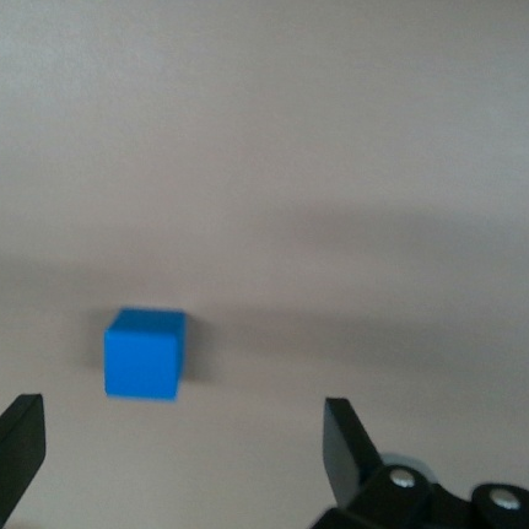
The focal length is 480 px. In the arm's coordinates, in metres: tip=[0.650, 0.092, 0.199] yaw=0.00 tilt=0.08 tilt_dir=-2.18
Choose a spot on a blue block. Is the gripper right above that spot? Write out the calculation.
Blue block: pixel (145, 339)
Where the gripper would land: (215, 267)
Gap right in the image ≈ -0.045 m
Gap up in the image ≈ -0.035 m
Image right, in the arm's axes = (cos(yaw), sin(yaw)) = (cos(0.00), sin(0.00)) = (1.000, 0.000)
Image up, in the arm's axes = (-sin(yaw), cos(yaw)) = (0.000, 1.000)
Move = gap right * image right + gap up * image up = -0.045 * (1.000, 0.000) + (-0.035) * (0.000, 1.000) = (-0.045, -0.035) m
Goal = tip + move = (0.650, 0.092) + (-0.045, -0.035) = (0.605, 0.057) m
Distance to move = sqrt((-0.045)^2 + (-0.035)^2) = 0.057 m
Lined up (within 0.02 m)? 0.057 >= 0.02, so no
